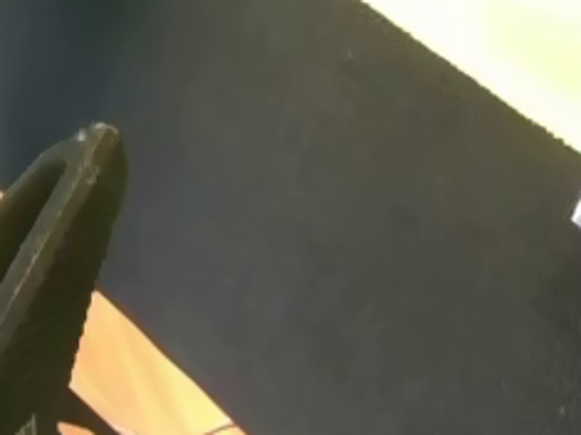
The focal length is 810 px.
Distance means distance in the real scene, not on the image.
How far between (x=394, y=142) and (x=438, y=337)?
0.060 metres

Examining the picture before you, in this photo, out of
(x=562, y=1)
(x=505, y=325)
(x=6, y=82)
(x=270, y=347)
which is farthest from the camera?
(x=6, y=82)

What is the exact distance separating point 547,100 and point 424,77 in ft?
0.127

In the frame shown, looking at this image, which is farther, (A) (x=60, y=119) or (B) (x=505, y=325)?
(A) (x=60, y=119)

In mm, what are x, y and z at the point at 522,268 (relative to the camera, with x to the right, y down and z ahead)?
(61, 13, 208)

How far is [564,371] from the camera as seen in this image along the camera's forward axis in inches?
8.21

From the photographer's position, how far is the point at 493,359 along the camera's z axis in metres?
0.224

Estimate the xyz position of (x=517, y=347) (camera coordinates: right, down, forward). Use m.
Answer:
(0.062, 0.035, 0.216)

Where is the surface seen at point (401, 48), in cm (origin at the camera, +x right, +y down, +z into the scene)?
(3.0, -4.6, 21.4)

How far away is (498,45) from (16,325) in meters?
0.135

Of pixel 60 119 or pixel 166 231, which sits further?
pixel 60 119

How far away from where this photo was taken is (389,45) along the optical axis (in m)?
0.216

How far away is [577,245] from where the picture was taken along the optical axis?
19.5 centimetres

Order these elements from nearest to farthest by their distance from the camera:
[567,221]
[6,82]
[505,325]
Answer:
[567,221] < [505,325] < [6,82]

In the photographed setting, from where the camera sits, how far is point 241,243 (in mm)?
290

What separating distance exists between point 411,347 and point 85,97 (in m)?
0.173

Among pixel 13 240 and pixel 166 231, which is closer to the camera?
pixel 13 240

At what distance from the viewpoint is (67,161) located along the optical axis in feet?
0.385

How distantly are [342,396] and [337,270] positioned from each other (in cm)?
4.7

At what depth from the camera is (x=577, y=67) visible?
0.176 metres

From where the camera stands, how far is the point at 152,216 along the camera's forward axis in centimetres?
32.4

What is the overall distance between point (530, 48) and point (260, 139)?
0.348 ft

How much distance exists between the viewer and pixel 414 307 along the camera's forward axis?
239 mm
